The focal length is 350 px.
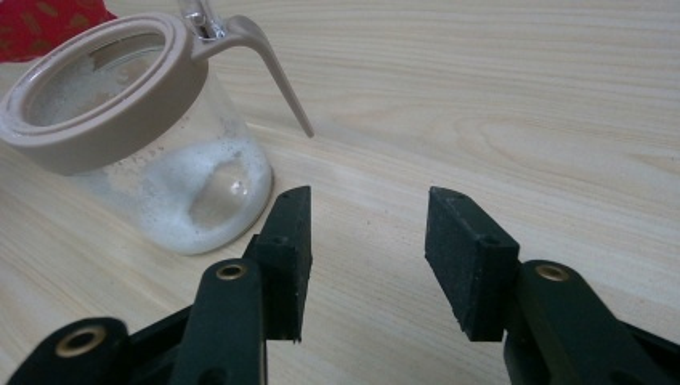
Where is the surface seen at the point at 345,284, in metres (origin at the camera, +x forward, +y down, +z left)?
(0.159, 0.042, -0.003)

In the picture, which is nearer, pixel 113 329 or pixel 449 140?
pixel 113 329

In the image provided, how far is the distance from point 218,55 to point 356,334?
261mm

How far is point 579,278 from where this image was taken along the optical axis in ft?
0.220

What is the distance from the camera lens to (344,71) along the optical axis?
0.247 meters

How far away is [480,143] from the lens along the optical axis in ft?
0.607

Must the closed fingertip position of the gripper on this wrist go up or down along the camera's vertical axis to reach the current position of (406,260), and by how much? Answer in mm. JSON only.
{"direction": "down", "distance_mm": 22}

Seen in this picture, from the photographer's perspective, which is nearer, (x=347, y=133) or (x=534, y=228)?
(x=534, y=228)

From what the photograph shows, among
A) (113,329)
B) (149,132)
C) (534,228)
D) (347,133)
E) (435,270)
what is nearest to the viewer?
(113,329)

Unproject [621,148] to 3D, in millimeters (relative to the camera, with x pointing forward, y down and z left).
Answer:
(165, -22, -136)

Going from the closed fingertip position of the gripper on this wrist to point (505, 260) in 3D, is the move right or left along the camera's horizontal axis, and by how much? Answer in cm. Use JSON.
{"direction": "right", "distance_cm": 2.5}

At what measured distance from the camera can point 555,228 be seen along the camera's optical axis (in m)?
0.151

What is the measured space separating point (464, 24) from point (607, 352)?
248 mm

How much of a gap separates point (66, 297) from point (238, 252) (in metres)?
0.102

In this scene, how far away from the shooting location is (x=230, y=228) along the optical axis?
0.579 ft

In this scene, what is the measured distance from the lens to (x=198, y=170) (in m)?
0.146

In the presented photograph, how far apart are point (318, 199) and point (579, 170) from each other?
12.8 centimetres

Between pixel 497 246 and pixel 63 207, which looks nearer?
pixel 497 246

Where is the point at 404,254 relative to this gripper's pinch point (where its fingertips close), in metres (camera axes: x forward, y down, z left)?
(0.048, 0.020, -0.022)

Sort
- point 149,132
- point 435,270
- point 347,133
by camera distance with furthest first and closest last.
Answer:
point 347,133
point 149,132
point 435,270

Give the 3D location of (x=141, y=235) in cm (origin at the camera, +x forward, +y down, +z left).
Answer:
(20.3, 2.4, 11.5)

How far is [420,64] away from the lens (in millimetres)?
232

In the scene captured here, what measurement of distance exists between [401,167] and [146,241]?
15.1 cm

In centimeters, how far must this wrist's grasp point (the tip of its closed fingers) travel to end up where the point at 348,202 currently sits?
7.1

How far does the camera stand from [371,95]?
0.226 metres

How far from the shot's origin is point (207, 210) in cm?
16.1

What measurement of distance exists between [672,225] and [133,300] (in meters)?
0.249
